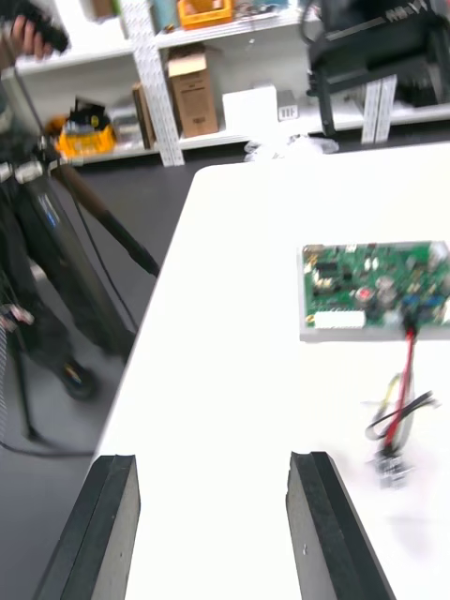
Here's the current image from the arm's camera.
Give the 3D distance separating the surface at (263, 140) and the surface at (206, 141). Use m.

0.41 m

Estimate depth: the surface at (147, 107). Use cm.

249 cm

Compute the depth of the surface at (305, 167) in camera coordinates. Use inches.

40 in

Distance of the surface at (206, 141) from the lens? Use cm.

262 cm

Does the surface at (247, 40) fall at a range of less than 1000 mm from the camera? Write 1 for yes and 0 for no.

0

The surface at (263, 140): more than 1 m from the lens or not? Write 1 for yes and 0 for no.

1

